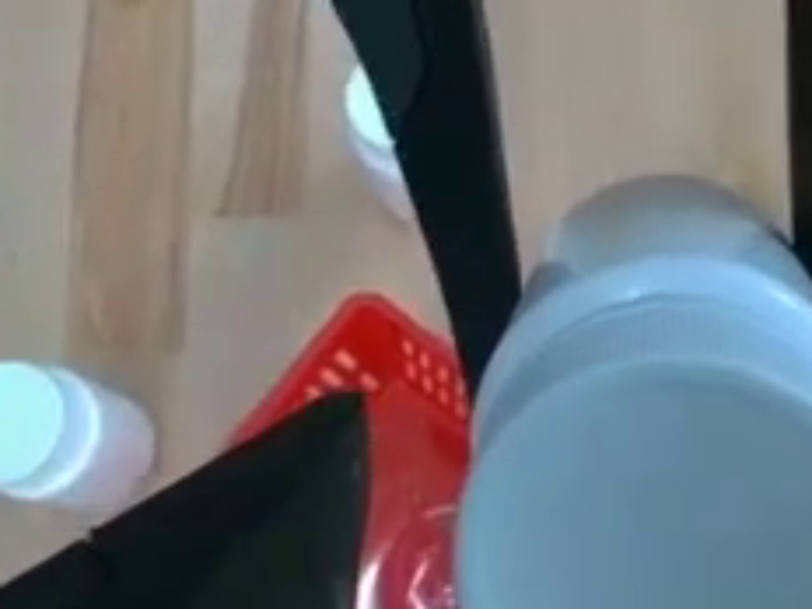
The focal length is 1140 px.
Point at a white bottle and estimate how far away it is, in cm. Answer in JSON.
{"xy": [43, 439], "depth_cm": 32.3}
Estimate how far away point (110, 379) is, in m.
0.398
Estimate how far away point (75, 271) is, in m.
0.409
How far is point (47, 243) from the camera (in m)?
0.412
